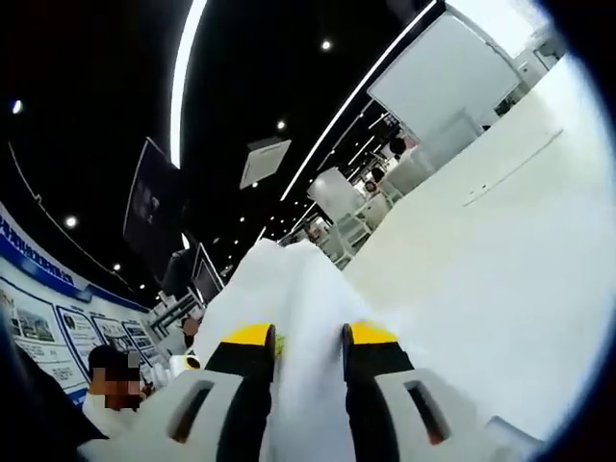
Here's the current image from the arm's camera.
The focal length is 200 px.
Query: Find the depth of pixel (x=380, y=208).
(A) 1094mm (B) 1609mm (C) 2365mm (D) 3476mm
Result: D
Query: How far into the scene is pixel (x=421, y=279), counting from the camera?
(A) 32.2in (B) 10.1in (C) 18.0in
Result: B
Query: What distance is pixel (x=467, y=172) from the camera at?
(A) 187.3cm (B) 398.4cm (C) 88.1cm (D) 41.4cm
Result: D
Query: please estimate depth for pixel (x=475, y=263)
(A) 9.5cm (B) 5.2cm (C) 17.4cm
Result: C
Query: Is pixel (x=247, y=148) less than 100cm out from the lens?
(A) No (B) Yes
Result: A
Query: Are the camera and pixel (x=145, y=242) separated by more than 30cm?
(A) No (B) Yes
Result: B
